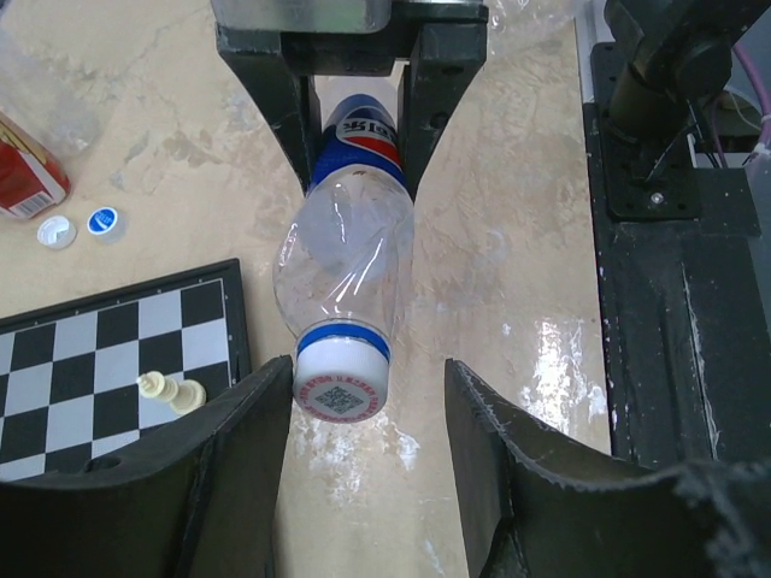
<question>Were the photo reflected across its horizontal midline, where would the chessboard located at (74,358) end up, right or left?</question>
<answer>left</answer>
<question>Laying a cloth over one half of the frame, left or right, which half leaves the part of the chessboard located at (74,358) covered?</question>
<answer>left</answer>
